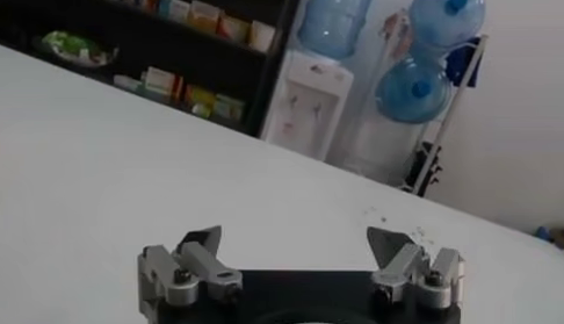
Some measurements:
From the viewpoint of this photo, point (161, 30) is 190 centimeters away.
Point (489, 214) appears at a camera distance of 203 centimeters.
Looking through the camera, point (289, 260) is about 39 centimeters away.
